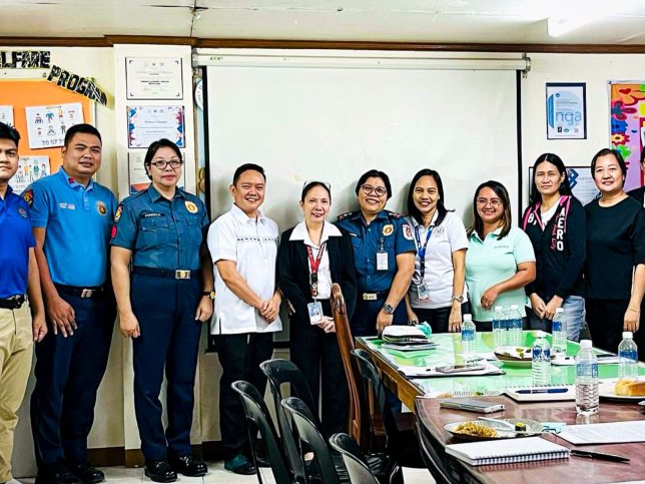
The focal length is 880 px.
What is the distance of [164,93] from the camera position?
5325mm

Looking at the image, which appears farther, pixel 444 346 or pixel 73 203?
pixel 73 203

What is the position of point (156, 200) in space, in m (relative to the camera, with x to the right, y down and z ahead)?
(-0.94, -0.23, 5.01)

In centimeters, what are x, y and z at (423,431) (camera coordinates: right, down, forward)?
(29, 54, 250)

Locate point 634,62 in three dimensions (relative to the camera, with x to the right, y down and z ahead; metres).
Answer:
(2.10, -1.21, 5.83)

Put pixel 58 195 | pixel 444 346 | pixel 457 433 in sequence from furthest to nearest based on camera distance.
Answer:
pixel 58 195
pixel 444 346
pixel 457 433

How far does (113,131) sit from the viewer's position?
213 inches

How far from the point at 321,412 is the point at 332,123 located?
5.95ft

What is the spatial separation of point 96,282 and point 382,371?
1953 millimetres

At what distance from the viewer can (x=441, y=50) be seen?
224 inches

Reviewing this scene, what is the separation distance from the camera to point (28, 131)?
5.29m

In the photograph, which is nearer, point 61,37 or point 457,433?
point 457,433

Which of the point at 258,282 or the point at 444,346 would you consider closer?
the point at 444,346

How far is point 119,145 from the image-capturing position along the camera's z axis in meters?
5.31

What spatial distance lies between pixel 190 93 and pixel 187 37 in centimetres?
34

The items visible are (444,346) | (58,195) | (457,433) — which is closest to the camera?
(457,433)

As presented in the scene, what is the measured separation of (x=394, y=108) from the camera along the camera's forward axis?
565cm

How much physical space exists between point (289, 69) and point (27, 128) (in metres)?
1.63

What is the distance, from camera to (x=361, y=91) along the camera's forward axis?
562 centimetres

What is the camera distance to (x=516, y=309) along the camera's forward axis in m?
5.10

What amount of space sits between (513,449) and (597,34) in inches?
157

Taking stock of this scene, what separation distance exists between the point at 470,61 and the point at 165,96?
197cm

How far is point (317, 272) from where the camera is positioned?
5.18 m
